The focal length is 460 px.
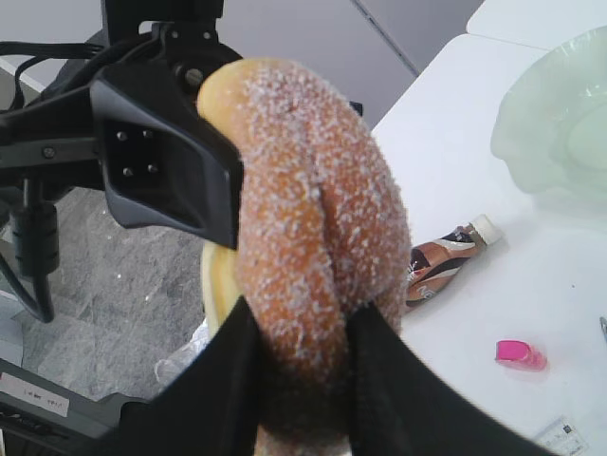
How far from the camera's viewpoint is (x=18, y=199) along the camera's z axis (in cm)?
23.7

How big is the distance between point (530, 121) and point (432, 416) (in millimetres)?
566

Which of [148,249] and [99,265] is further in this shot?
[99,265]

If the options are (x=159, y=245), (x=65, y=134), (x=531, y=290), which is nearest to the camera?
(x=65, y=134)

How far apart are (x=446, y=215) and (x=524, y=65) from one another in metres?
0.239

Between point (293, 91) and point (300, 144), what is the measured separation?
1.7 cm

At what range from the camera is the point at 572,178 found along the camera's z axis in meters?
0.499

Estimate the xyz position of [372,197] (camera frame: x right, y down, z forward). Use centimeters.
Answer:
(1.5, -0.3, 10.7)

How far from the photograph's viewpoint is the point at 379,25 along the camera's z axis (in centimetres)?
127.7

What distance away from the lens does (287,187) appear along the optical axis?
99 millimetres

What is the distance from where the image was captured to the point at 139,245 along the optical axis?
9.961 feet

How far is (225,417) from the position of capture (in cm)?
6.8

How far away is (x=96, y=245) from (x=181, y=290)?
1.587 meters

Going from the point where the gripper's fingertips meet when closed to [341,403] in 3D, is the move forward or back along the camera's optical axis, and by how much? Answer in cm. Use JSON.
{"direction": "back", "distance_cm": 2.2}

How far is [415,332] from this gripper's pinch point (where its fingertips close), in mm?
464

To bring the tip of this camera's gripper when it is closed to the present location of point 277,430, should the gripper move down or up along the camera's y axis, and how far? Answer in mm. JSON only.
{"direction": "down", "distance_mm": 22}

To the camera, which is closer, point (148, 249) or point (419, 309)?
point (419, 309)

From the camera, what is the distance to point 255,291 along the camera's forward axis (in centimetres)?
9.6

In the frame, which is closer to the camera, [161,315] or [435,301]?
[435,301]

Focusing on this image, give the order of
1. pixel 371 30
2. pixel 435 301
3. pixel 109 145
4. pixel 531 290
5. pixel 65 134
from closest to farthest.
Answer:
pixel 109 145 < pixel 65 134 < pixel 531 290 < pixel 435 301 < pixel 371 30

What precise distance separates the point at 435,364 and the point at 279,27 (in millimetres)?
1014

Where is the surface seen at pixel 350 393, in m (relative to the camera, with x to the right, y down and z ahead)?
(0.009, 0.039, 0.099)

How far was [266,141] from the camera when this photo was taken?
10.6 cm

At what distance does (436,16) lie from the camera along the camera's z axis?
1.275 meters

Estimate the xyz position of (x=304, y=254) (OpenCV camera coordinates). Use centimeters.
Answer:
(0.0, 0.9, 9.4)

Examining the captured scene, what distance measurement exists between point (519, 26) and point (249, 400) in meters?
0.748

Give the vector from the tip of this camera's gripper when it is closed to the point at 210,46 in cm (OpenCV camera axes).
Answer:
(-4.6, -10.6, 11.0)
